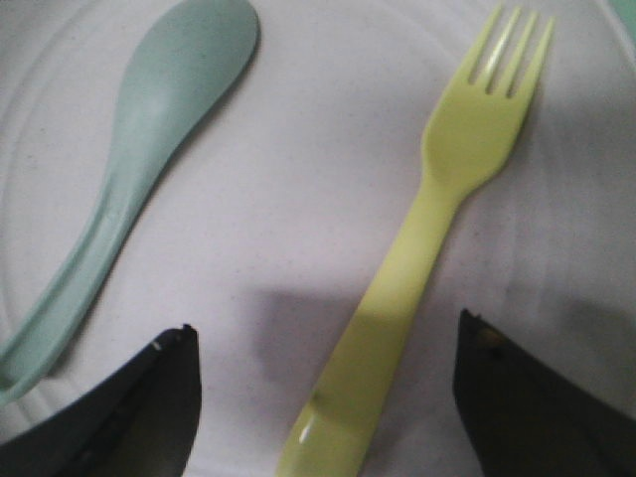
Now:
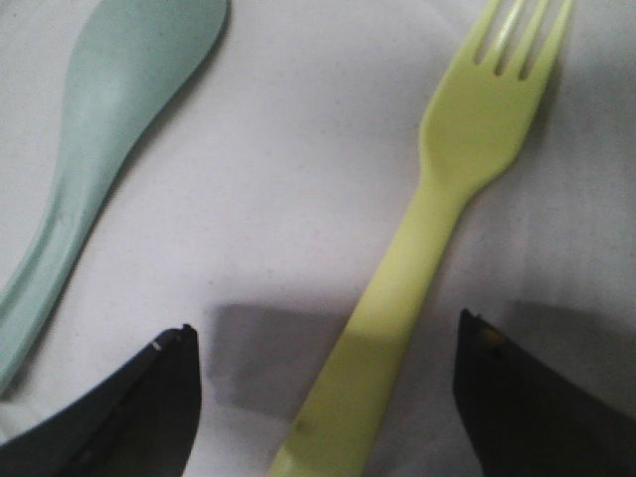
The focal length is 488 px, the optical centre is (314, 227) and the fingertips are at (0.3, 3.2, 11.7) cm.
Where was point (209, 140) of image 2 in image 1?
[239, 147]
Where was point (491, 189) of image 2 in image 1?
[483, 191]
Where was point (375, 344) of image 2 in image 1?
[381, 326]
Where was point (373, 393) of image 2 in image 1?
[380, 369]
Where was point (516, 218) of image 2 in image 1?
[505, 217]
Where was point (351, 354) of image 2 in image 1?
[361, 335]
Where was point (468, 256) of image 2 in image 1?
[464, 250]
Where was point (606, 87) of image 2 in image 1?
[581, 106]
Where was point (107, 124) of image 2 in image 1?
[153, 132]
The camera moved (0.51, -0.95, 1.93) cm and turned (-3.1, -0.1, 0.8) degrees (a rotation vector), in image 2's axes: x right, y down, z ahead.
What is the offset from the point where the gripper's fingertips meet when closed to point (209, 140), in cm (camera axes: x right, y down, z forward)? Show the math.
Same point in image 1: (239, 147)
Lens distortion: small
Corrected for the turn = (239, 147) rotated by (3.1, 0.1, -0.8) degrees = (238, 121)
Disparity in x = 238 - 209 = 29 px
Pixels from centre = 238 - 314 = -76 px
Depth = (focal length * move right - pixels from centre * move ahead) / disparity = (488 * 0.51 - (-76) * 1.93) / 29 = (248.88 - (-146.68)) / 29 = 395.56 / 29 = 13.6 cm
Right of the camera = (x - centre x) * depth / focal length = (209 - 314) * 13.6 / 488 = -2.9 cm
Down from the camera = (y - centre y) * depth / focal length = (140 - 227) * 13.6 / 488 = -2.4 cm
From the fingertips = (right, down, depth) - fingertips = (-2.9, -2.4, 13.6) - (0.3, 3.2, 11.7) = (-3.2, -5.6, 1.9) cm
Would closing now pinch that exact spot? no
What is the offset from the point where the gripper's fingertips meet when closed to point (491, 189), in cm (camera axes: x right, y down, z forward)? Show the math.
Same point in image 1: (483, 191)
Lens distortion: small
Corrected for the turn = (483, 191) rotated by (3.1, 0.1, -0.8) degrees = (484, 162)
Disparity in y = 162 - 189 = -27 px
Pixels from centre = 162 - 227 = -65 px
Depth = (focal length * move down - pixels from centre * move ahead) / disparity = (488 * (-0.95) - (-65) * 1.93) / (-27) = (-463.6 - (-125.45)) / (-27) = -338.15 / (-27) = 12.5 cm
Right of the camera = (x - centre x) * depth / focal length = (491 - 314) * 12.5 / 488 = 4.5 cm
Down from the camera = (y - centre y) * depth / focal length = (189 - 227) * 12.5 / 488 = -1.0 cm
From the fingertips = (right, down, depth) - fingertips = (4.5, -1.0, 12.5) - (0.3, 3.2, 11.7) = (4.2, -4.2, 0.8) cm
Would closing now pinch that exact spot? no
